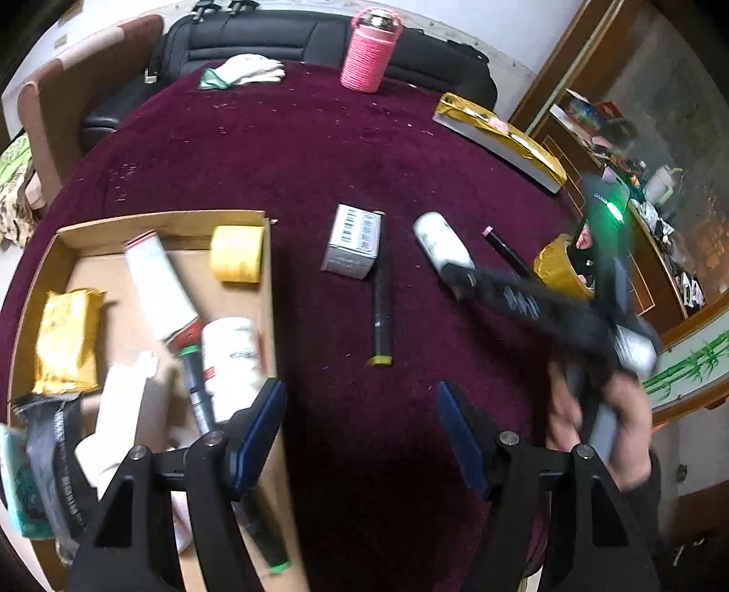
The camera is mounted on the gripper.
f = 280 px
Compute the depth of the cardboard box at (265, 291) in camera coordinates. Answer in a sentence.
Relative to the camera, the cardboard box at (265, 291) sits at a depth of 16.3 cm.

Verify: the point at (206, 461) has smaller depth from the camera than the point at (310, 237).
Yes.

Depth of the point at (582, 240) minus depth of the point at (356, 541)? Answer in a sentence.
The front-to-back separation from the point at (356, 541) back to the point at (582, 240) is 12.3 cm.

Range to the point at (259, 269)? Answer in a sentence.
Seen from the camera, the point at (259, 269) lies at a depth of 17.6 cm.

Say the depth of the point at (145, 185). Answer in a sentence.
The z-distance from the camera to the point at (145, 185) is 21.1 cm.

how far between the point at (145, 185) and the point at (582, 240)
Answer in a sentence.
In the real scene, the point at (145, 185) and the point at (582, 240) are separated by 50.5 cm, point to point.

how far away is the point at (306, 287) from the camera in this shot
Answer in a sentence.
From where the picture was taken, the point at (306, 287) is about 21.1 cm away.

